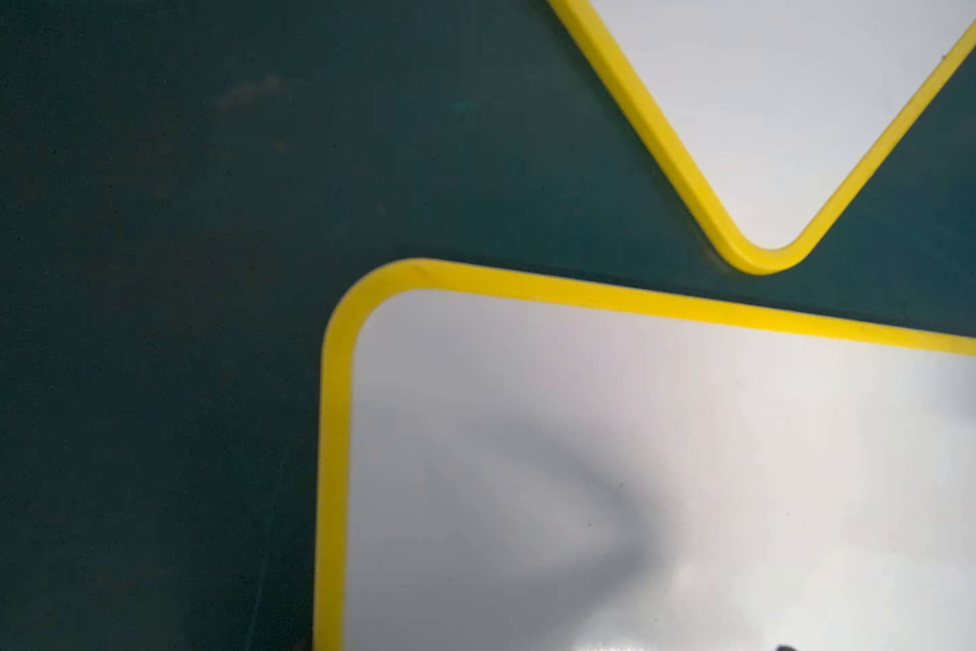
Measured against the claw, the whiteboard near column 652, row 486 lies right.
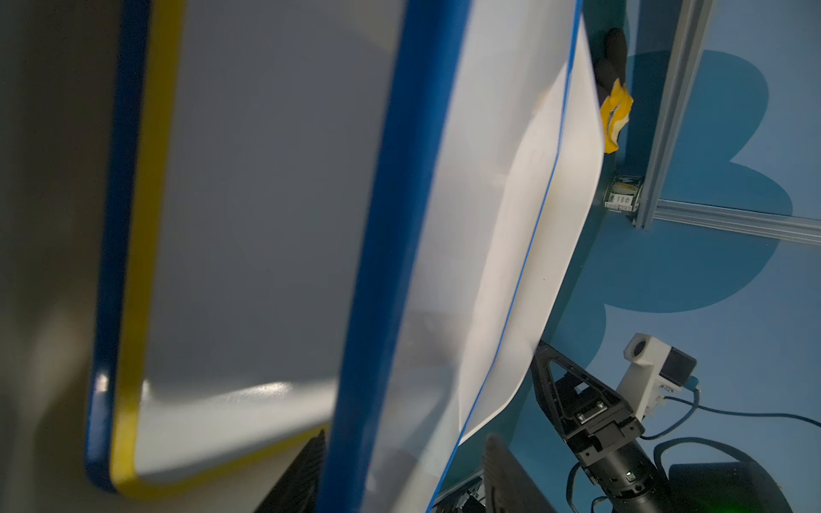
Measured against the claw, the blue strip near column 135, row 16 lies left.
